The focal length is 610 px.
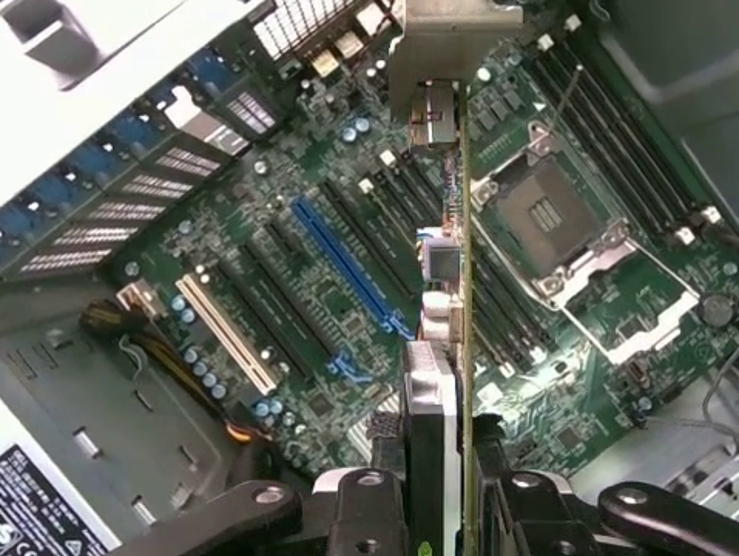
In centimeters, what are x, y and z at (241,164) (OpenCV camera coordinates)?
(-7.8, -6.9, 37.2)

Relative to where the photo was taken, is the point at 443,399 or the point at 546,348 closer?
the point at 443,399

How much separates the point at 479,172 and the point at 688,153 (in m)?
0.129

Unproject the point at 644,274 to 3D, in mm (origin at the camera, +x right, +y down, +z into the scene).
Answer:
(172, -2, 372)

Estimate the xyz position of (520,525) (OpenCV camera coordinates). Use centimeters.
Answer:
(2.3, 3.8, 9.2)

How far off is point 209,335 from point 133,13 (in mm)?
208

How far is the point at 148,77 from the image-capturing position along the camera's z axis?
221 mm

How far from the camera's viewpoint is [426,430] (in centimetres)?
13.5

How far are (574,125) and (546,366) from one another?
0.150 metres

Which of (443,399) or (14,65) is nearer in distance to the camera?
(443,399)

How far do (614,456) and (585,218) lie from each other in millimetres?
159

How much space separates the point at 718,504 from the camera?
0.301 metres

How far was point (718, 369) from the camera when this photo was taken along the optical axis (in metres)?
0.380

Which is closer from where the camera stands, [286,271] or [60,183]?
[60,183]

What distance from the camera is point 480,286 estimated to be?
1.221 ft

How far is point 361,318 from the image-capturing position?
37.8cm

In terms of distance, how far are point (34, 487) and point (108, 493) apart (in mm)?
28

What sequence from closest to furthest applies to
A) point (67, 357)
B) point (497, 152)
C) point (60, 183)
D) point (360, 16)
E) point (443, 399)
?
1. point (443, 399)
2. point (60, 183)
3. point (67, 357)
4. point (360, 16)
5. point (497, 152)

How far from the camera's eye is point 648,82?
352 mm

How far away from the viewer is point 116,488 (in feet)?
0.861

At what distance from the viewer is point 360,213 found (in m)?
0.371

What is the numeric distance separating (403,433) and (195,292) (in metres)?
0.249

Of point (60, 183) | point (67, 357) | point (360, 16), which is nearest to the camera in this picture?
point (60, 183)
